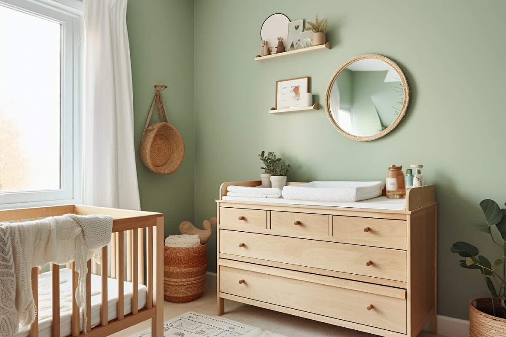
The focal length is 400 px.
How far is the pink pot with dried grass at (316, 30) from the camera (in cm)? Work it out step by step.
Edge pixels: (316, 15), (316, 45)
Actual size ~ 20.1 cm
Size in the image = 45 - 15 = 30 px
Depth = focal length * actual size / size in the image = 400 * 20.1 / 30 = 268.0 cm
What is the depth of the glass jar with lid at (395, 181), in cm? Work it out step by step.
Edge pixels: (395, 164), (395, 198)
Actual size ~ 19.0 cm
Size in the image = 198 - 164 = 34 px
Depth = focal length * actual size / size in the image = 400 * 19.0 / 34 = 223.5 cm
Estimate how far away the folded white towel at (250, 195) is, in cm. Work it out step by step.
Edge pixels: (226, 194), (281, 196)
Actual size ~ 33.2 cm
Size in the image = sqrt((281 - 226)**2 + (196 - 194)**2) = 55 px
Depth = focal length * actual size / size in the image = 400 * 33.2 / 55 = 241.5 cm
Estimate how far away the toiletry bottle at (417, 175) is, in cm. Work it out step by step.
Edge pixels: (416, 164), (416, 187)
Actual size ~ 12.8 cm
Size in the image = 187 - 164 = 23 px
Depth = focal length * actual size / size in the image = 400 * 12.8 / 23 = 222.6 cm
